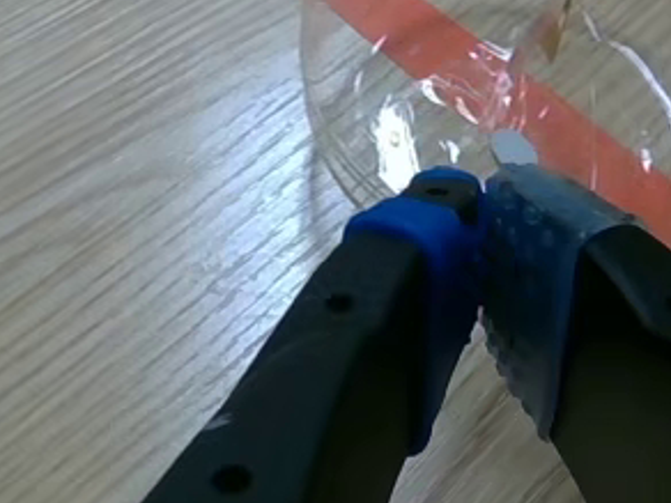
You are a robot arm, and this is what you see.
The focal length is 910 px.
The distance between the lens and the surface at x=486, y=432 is 16.1 centimeters.
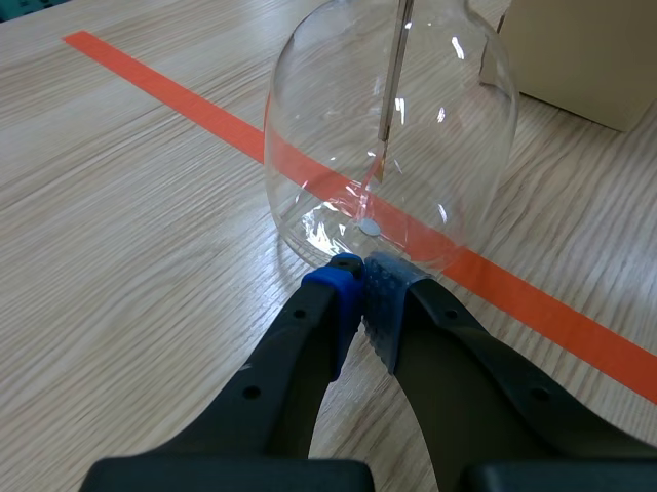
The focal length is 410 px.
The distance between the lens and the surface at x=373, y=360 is 15.3 centimeters.
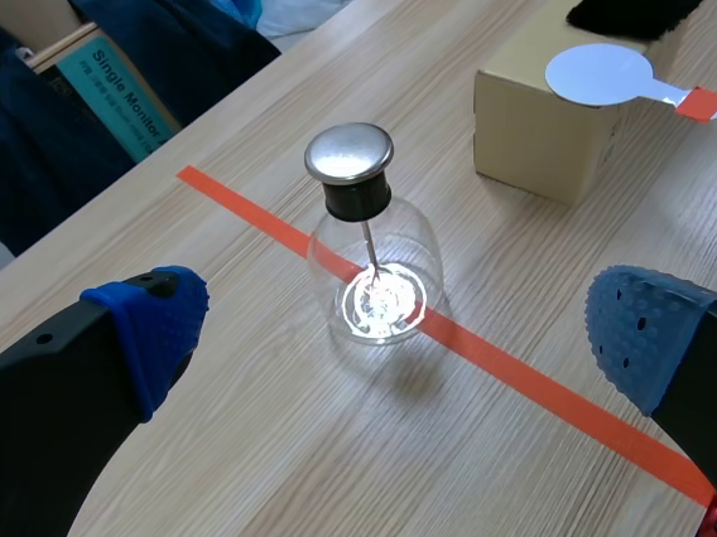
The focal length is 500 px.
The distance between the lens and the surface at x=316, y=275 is 33.7 centimeters.
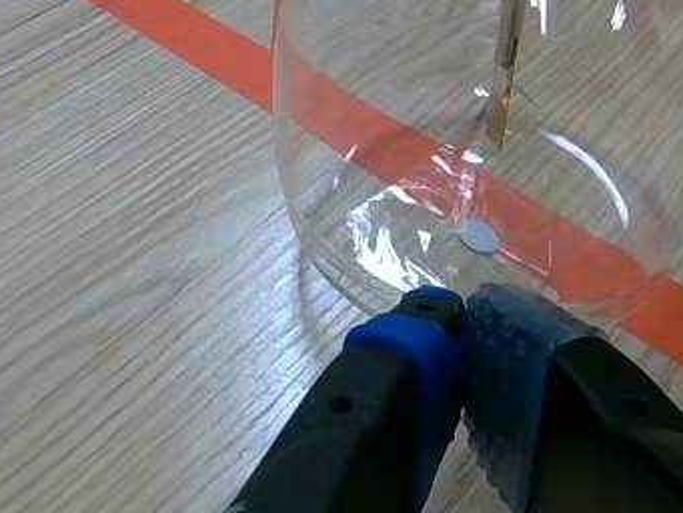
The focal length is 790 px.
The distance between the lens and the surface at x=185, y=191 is 20.6 centimeters.
